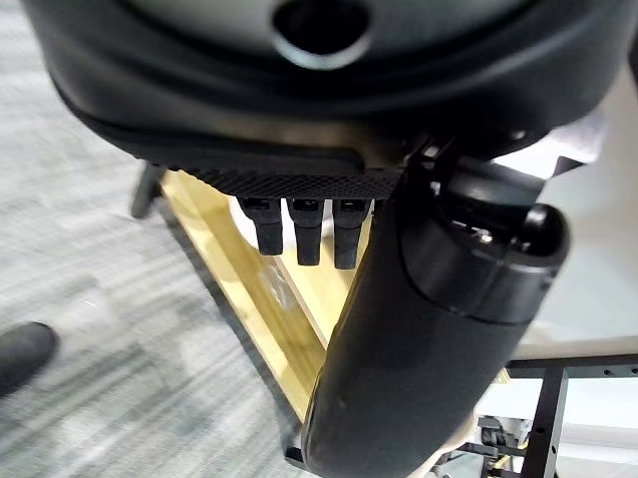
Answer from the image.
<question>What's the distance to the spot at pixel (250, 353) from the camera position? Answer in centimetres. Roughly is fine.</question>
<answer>60 cm.</answer>
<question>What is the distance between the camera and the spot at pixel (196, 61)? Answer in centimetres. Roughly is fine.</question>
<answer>4 cm.</answer>
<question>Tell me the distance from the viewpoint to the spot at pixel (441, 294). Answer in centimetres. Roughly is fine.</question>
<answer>5 cm.</answer>
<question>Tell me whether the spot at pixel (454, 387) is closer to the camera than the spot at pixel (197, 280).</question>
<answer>Yes.</answer>
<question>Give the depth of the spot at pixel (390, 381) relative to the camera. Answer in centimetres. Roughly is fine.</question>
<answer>6 cm.</answer>
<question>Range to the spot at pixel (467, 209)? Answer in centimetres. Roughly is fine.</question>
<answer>6 cm.</answer>
